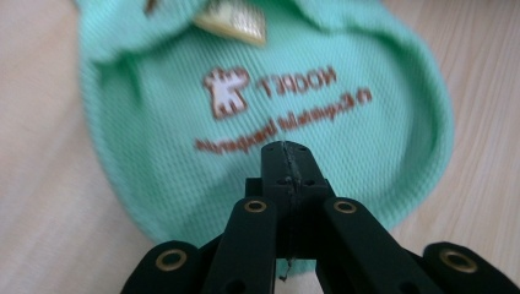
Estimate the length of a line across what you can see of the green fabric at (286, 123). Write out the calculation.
Physical size ≈ 17.8 cm
Edges: (88, 123), (453, 123)
Size in the image = 453 - 88 = 365 px
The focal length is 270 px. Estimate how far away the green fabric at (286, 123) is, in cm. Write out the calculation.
Distance from the camera = focal length · physical size / size in the image = 270 · 17.8 / 365 = 13.2 cm
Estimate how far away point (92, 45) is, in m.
0.118
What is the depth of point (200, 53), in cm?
12.7
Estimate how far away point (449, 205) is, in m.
0.130
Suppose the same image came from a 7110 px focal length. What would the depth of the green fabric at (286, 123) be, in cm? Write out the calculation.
Distance from the camera = focal length · physical size / size in the image = 7110 · 17.8 / 365 = 346.7 cm
